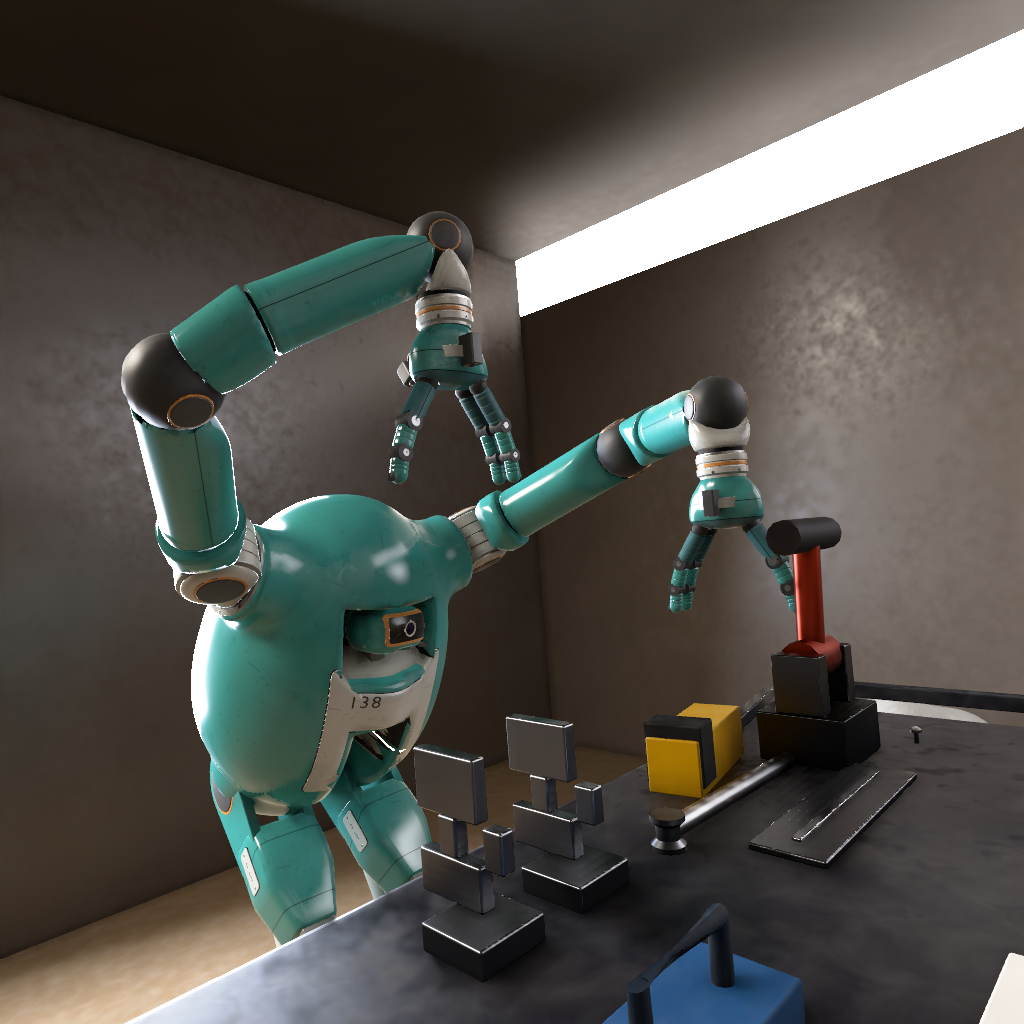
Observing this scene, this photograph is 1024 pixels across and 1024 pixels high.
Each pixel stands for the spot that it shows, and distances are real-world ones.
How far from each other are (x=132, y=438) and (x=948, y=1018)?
8.239ft

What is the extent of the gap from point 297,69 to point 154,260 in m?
0.798

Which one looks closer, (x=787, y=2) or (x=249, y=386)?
(x=787, y=2)

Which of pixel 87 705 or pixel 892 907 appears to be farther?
pixel 87 705

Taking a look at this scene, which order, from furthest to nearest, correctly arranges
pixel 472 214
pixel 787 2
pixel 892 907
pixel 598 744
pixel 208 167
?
1. pixel 598 744
2. pixel 472 214
3. pixel 208 167
4. pixel 787 2
5. pixel 892 907

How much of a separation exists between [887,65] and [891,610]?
5.992 ft

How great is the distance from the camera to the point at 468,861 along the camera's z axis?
458 millimetres

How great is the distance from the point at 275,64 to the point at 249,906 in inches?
99.30

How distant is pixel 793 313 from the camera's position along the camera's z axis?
2742 millimetres

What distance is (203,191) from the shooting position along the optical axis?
2.578 metres

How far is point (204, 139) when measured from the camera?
2.458 metres

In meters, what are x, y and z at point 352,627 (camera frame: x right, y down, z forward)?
(-0.236, 0.171, 1.059)

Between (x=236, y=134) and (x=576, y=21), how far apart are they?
3.943ft

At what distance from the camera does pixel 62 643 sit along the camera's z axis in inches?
84.65

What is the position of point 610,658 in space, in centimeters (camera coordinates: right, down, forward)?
(46.8, 69.6, 339.6)

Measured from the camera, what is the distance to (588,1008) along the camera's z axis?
0.378m

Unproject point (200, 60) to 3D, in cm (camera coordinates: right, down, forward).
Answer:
(-90.2, -130.7, 207.0)

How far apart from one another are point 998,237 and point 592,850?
256.2 cm

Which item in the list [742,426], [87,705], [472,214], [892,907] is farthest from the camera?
[472,214]

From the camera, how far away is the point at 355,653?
1097 mm

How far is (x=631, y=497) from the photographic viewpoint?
328.6 cm

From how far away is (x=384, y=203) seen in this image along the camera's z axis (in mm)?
3015

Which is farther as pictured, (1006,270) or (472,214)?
(472,214)
